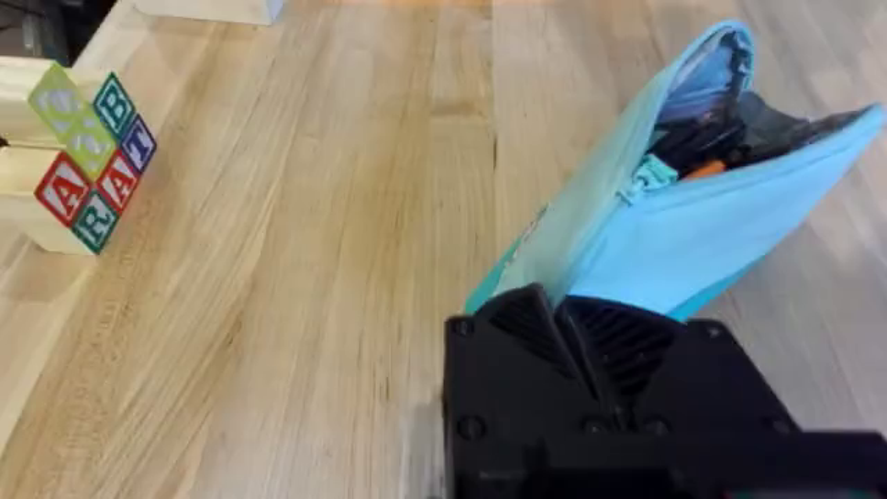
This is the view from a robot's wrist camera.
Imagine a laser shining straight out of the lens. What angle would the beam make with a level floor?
58 degrees

